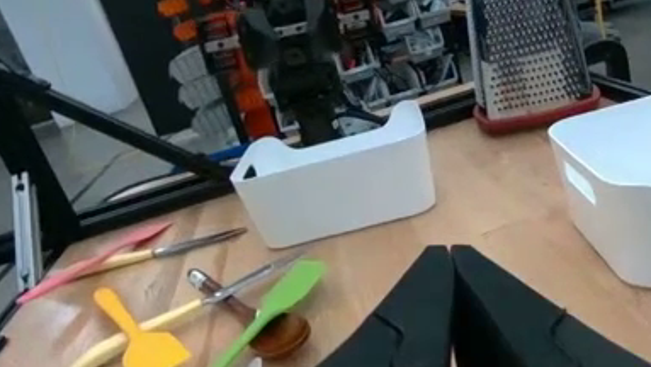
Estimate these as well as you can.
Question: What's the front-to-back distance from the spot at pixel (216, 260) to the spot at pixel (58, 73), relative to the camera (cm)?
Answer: 418.5 centimetres.

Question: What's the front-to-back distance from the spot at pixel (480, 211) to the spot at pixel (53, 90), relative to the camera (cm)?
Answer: 21.3 centimetres.

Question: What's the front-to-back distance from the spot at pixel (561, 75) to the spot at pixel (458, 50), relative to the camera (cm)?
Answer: 172.9 centimetres.

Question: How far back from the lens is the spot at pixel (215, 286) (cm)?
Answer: 52.2 centimetres.

